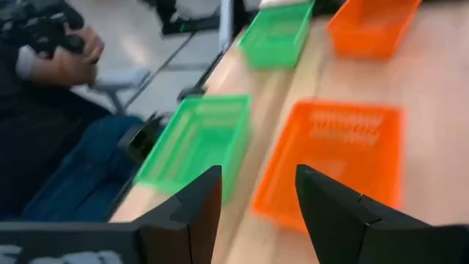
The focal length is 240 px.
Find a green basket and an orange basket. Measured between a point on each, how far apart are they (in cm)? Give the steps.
Green basket: pixel (202, 142), depth ≈ 37.2 cm
Orange basket: pixel (341, 138), depth ≈ 29.2 cm
Offset across the image ≈ 18.2 cm
Depth offset = 37.2 − 29.2 = 8.0 cm
Straight-line distance = √(offset across the image² + depth offset²) = √(18.2² + 8.0²) = 19.9 cm
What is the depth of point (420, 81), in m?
0.319
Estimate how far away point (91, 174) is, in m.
0.611
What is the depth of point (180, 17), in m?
0.709
